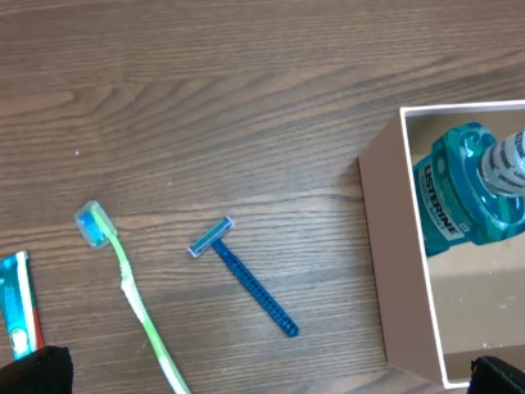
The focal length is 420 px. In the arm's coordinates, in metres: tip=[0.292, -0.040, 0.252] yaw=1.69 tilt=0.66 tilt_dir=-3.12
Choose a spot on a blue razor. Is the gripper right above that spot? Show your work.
Blue razor: at (211, 240)
Where the gripper would land: (241, 325)
Error right in the image ≈ -0.027 m
Error up in the image ≈ 0.068 m
Image right, in the arm's axes = (cos(yaw), sin(yaw)) = (cos(1.69), sin(1.69)) = (-0.119, 0.993)
Image up, in the arm's axes = (-sin(yaw), cos(yaw)) = (-0.993, -0.119)
Move = error right × image right + error up × image up = -0.027 × (-0.119, 0.993) + 0.068 × (-0.993, -0.119) = (-0.064, -0.035) m
New position = tip + move = (0.292, -0.040) + (-0.064, -0.035) = (0.228, -0.075) m
Distance to move = √((-0.064)² + (-0.035)²) = 0.073 m
Lined up (within 0.02 m)? 0.073 ≥ 0.02, so no
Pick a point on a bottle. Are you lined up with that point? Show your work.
Bottle: at (476, 175)
Where the gripper would land: (241, 325)
Error right in the image ≈ 0.133 m
Error up in the image ≈ 0.091 m
Image right, in the arm's axes = (cos(yaw), sin(yaw)) = (cos(1.69), sin(1.69)) = (-0.119, 0.993)
Image up, in the arm's axes = (-sin(yaw), cos(yaw)) = (-0.993, -0.119)
Move = error right × image right + error up × image up = 0.133 × (-0.119, 0.993) + 0.091 × (-0.993, -0.119) = (-0.106, 0.121) m
New position = tip + move = (0.292, -0.040) + (-0.106, 0.121) = (0.186, 0.081) m
Distance to move = √((-0.106)² + 0.121²) = 0.161 m
Lined up (within 0.02 m)? 0.161 ≥ 0.02, so no
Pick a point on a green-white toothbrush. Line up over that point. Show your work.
Green-white toothbrush: at (94, 222)
Where the gripper would land: (241, 325)
Error right in the image ≈ -0.125 m
Error up in the image ≈ 0.082 m
Image right, in the arm's axes = (cos(yaw), sin(yaw)) = (cos(1.69), sin(1.69)) = (-0.119, 0.993)
Image up, in the arm's axes = (-sin(yaw), cos(yaw)) = (-0.993, -0.119)
Move = error right × image right + error up × image up = -0.125 × (-0.119, 0.993) + 0.082 × (-0.993, -0.119) = (-0.067, -0.134) m
New position = tip + move = (0.292, -0.040) + (-0.067, -0.134) = (0.225, -0.174) m
Distance to move = √((-0.067)² + (-0.134)²) = 0.150 m
Already lined up (within 0.02 m)? 0.150 ≥ 0.02, so no
